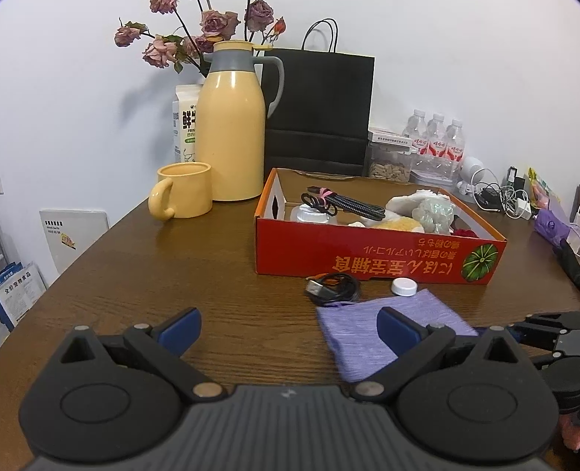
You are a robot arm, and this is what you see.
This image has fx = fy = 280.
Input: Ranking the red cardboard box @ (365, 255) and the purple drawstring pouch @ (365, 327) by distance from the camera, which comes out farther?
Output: The red cardboard box.
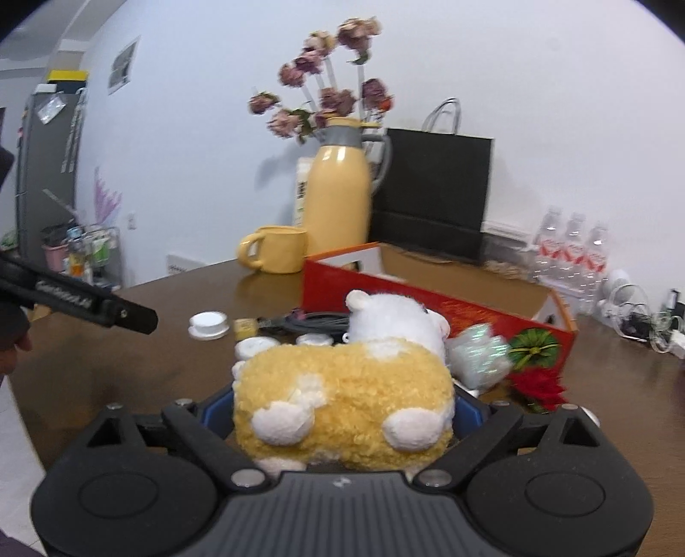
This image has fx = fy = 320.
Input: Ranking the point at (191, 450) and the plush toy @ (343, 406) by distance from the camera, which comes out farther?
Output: The plush toy @ (343, 406).
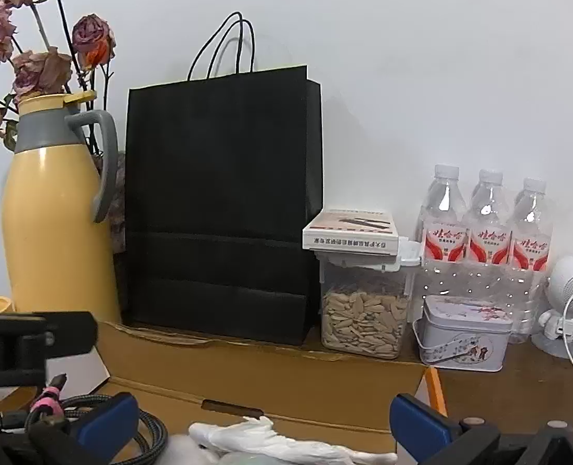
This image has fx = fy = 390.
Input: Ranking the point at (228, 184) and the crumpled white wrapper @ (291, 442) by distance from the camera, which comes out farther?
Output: The point at (228, 184).
